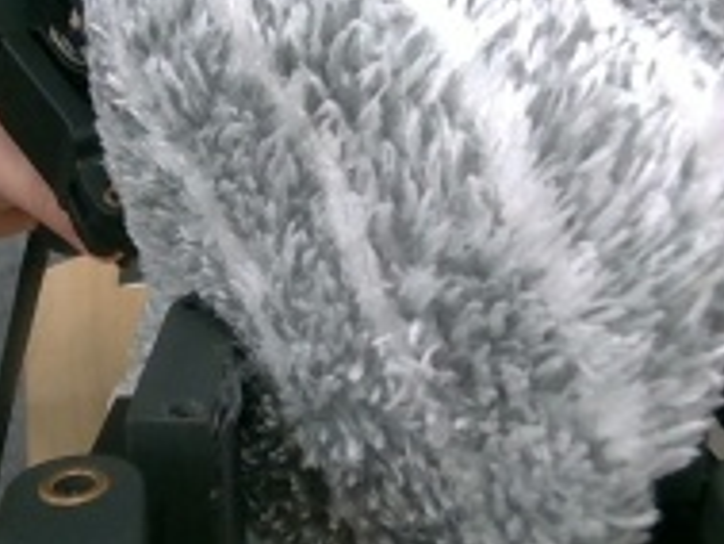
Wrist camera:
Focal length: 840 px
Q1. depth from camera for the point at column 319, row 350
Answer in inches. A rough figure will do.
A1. around 3 in

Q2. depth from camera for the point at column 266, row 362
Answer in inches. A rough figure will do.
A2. around 3 in

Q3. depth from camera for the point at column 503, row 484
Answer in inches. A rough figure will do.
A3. around 3 in

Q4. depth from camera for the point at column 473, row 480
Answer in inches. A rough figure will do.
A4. around 3 in

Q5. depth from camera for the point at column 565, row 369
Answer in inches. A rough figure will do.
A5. around 3 in

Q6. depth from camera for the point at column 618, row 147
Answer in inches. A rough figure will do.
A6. around 3 in

